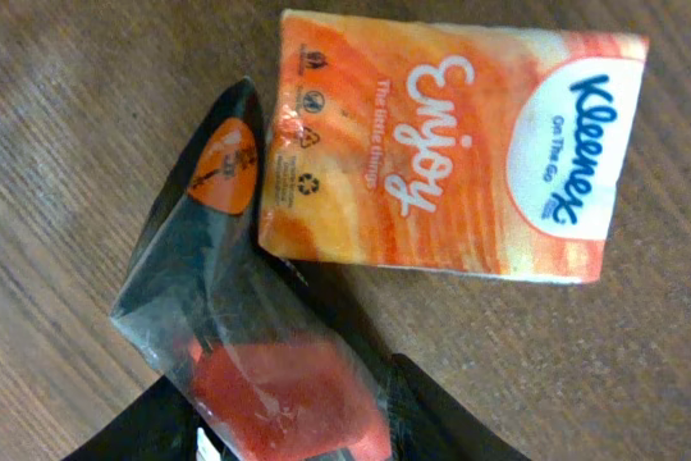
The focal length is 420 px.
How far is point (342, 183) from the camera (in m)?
0.08
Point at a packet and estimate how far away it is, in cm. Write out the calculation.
Pixel: (453, 126)
Opposite edges: (273, 129), (622, 161)
Size in pixels = √((622 - 273)² + (161 - 129)²) = 350 px
Real size ≈ 6.7 cm
Distance from the camera = focal length × real size / size in pixels = 420 × 6.7 / 350 = 8.0 cm
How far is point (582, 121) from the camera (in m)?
0.08
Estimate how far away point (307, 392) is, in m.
0.08
